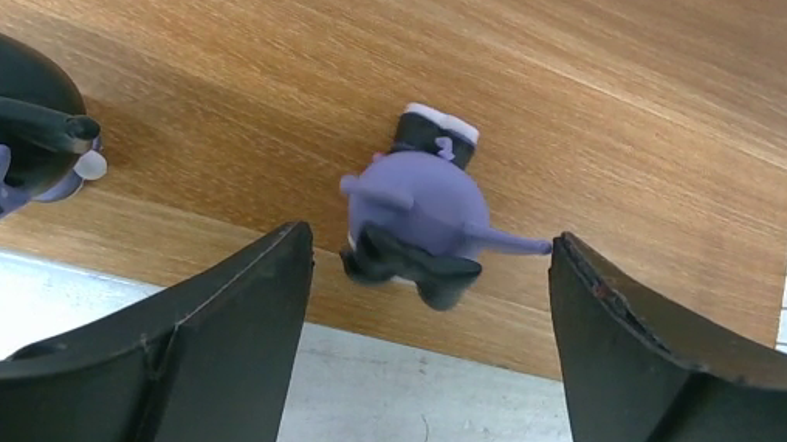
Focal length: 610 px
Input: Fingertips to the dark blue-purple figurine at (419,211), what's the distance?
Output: approximately 0.012 metres
